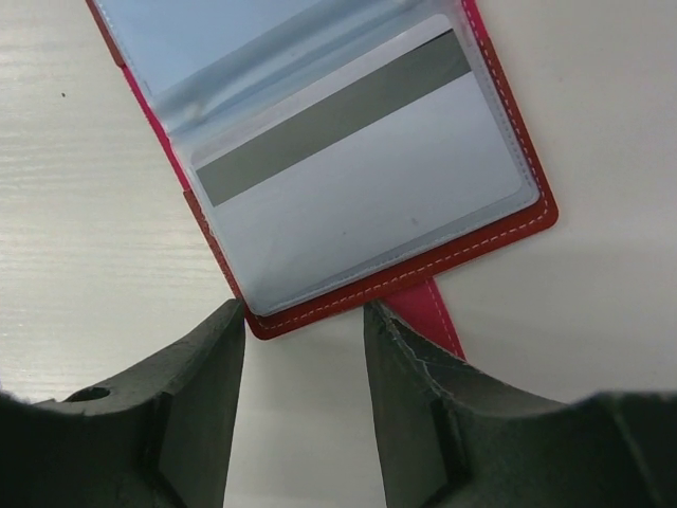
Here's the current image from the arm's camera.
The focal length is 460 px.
Which is closer: the point at 65,324, the point at 133,420? Use a full sentence.
=> Comparing how far the point at 65,324 and the point at 133,420 are from the camera, the nearer is the point at 133,420.
So how far away from us is the point at 488,309 in this picture? A rough figure will do. Use a full sentence.
=> The camera sees the point at 488,309 at a depth of 6 inches.
How far into the scene is the point at 622,332, counting from the camera? A rough figure will do. Tell me briefly.
=> The point at 622,332 is at a depth of 6 inches.
Figure out whether the point at 194,322 or the point at 420,110 is nearer the camera. Use a full sentence.
=> Between the point at 420,110 and the point at 194,322, the one closer to the camera is the point at 420,110.
